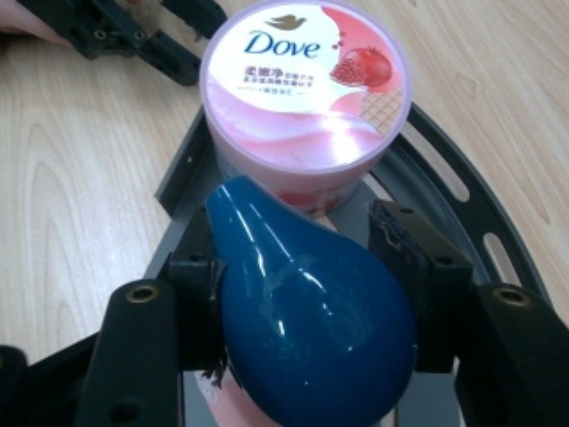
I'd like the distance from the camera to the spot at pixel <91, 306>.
21 cm
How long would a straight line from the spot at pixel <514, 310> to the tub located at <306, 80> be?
14 cm
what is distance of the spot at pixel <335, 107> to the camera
17 cm
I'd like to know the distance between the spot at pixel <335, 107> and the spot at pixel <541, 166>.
16 cm
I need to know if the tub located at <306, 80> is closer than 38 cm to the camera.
yes
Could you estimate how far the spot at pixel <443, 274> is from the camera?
8 cm
